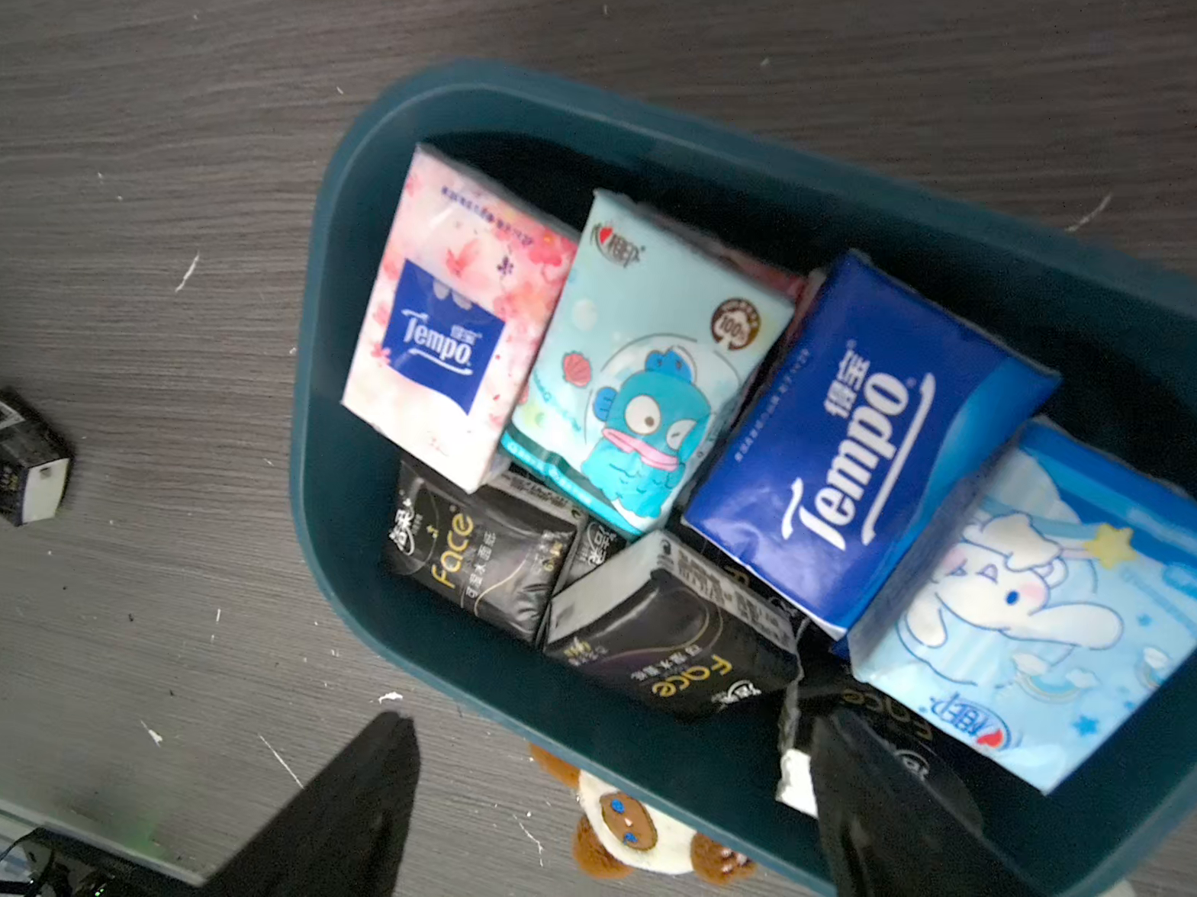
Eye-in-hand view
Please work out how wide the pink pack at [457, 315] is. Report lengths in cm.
4.9

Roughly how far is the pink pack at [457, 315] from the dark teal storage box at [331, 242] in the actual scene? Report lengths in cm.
3.8

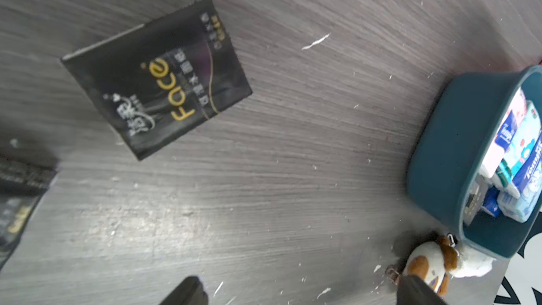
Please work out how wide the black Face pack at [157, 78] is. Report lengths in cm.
6.1

